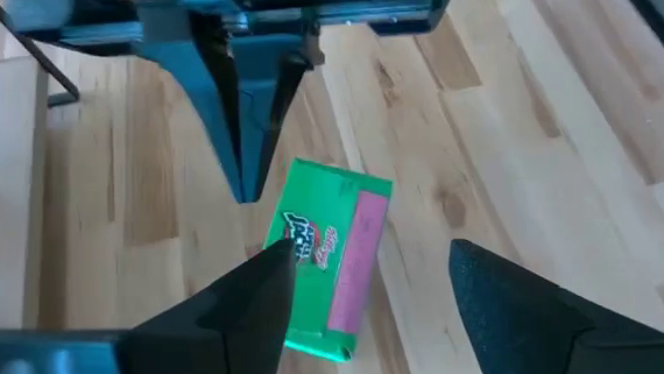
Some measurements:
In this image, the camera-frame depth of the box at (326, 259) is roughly 144 millimetres.
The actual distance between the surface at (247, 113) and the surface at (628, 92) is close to 336 millimetres.
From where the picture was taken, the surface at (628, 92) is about 319 millimetres away.
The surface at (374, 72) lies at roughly 330 millimetres from the camera.
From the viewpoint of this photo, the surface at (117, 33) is 181 millimetres away.
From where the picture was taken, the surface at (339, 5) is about 160 millimetres away.
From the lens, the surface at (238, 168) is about 176 millimetres away.
